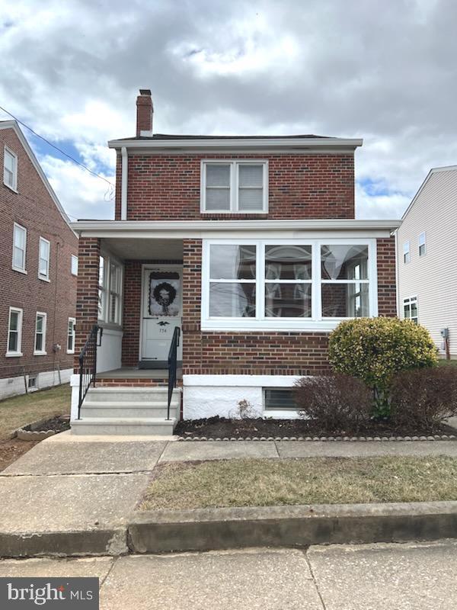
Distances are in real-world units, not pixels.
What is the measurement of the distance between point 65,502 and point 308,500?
2276 millimetres

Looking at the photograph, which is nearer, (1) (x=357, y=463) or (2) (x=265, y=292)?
(1) (x=357, y=463)

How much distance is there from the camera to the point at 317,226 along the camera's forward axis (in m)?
7.94

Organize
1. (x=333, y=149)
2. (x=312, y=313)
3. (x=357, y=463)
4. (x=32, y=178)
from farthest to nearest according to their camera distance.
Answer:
(x=32, y=178) > (x=333, y=149) > (x=312, y=313) > (x=357, y=463)

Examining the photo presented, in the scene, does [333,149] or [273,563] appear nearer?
[273,563]

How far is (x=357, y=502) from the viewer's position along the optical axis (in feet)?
13.0

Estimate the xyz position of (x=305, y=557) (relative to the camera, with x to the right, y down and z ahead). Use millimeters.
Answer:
(592, 1935, 3473)

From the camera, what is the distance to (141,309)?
392 inches

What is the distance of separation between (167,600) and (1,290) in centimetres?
1532

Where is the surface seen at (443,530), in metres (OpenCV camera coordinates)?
(1.79, 1.87, 3.76)

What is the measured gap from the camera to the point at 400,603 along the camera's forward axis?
9.43 ft

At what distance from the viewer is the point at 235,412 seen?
25.6 ft

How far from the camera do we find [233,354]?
793cm

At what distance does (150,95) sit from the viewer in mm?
12352

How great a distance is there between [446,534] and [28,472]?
4379 millimetres

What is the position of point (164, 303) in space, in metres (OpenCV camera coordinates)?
(-1.40, -0.04, 9.96)

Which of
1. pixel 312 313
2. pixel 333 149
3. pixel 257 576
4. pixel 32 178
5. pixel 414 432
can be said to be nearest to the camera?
pixel 257 576

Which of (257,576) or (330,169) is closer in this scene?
(257,576)

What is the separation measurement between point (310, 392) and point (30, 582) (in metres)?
4.51

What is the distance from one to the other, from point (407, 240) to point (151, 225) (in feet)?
65.6

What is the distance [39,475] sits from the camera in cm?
513

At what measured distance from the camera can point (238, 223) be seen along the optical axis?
26.2 ft

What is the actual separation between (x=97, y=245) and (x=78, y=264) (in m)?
0.51
